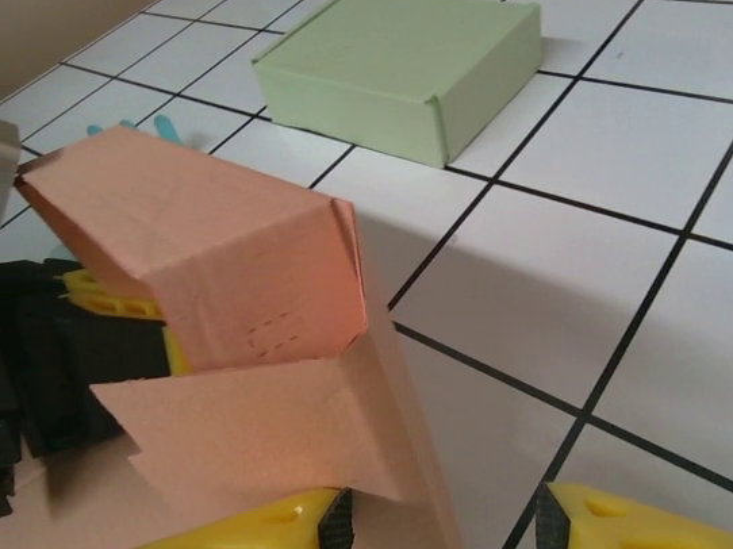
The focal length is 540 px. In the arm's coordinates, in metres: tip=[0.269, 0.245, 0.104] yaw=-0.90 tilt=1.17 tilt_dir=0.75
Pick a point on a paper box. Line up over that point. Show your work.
Paper box: at (298, 399)
Going straight down, the gripper lands at: (442, 513)
Gap right in the image ≈ -0.014 m
Gap up in the image ≈ 0.006 m
Image right, in the arm's axes = (cos(yaw), sin(yaw)) = (cos(-0.90), sin(-0.90)) = (0.622, -0.783)
Image up, in the arm's axes = (-sin(yaw), cos(yaw)) = (0.783, 0.622)
Move = gap right × image right + gap up × image up = -0.014 × (0.622, -0.783) + 0.006 × (0.783, 0.622) = (-0.004, 0.015) m
Target = tip + move = (0.269, 0.245) + (-0.004, 0.015) = (0.265, 0.260) m
Distance to move = √((-0.004)² + 0.015²) = 0.016 m
Lined up before moving (within 0.02 m)? 0.016 < 0.02, so yes
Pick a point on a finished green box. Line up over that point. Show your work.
Finished green box: at (394, 73)
Going straight down, the gripper lands at: (442, 513)
Gap right in the image ≈ -0.030 m
Gap up in the image ≈ 0.259 m
Image right, in the arm's axes = (cos(yaw), sin(yaw)) = (cos(-0.90), sin(-0.90)) = (0.622, -0.783)
Image up, in the arm's axes = (-sin(yaw), cos(yaw)) = (0.783, 0.622)
Move = gap right × image right + gap up × image up = -0.030 × (0.622, -0.783) + 0.259 × (0.783, 0.622) = (0.184, 0.185) m
Target = tip + move = (0.269, 0.245) + (0.184, 0.185) = (0.453, 0.430) m
Distance to move = √(0.184² + 0.185²) = 0.261 m
Lined up before moving (within 0.02 m)? 0.261 ≥ 0.02, so no
